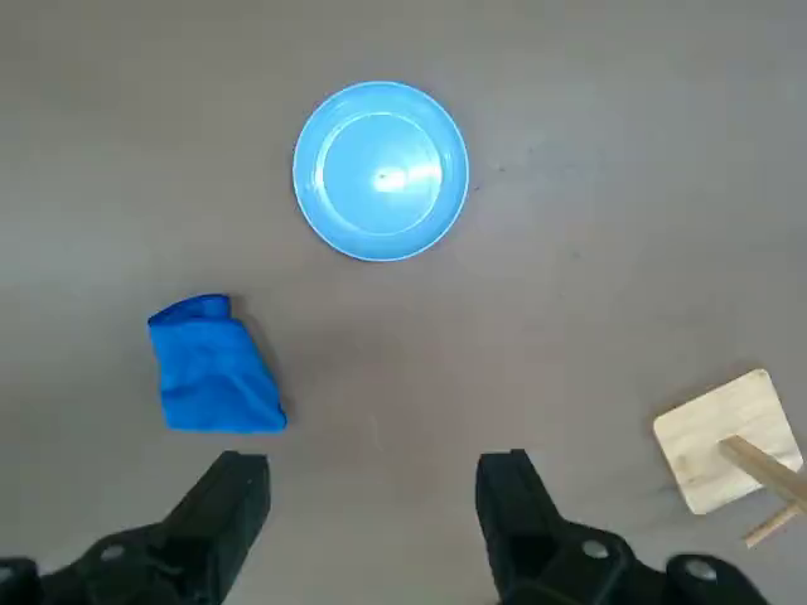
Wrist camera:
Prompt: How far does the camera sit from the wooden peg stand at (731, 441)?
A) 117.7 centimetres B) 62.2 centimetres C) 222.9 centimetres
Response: B) 62.2 centimetres

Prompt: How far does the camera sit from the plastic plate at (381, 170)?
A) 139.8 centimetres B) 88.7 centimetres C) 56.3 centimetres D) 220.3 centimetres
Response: C) 56.3 centimetres

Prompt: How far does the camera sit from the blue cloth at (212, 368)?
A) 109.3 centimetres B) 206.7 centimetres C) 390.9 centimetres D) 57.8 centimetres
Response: D) 57.8 centimetres

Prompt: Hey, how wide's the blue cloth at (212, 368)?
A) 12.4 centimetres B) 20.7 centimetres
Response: A) 12.4 centimetres

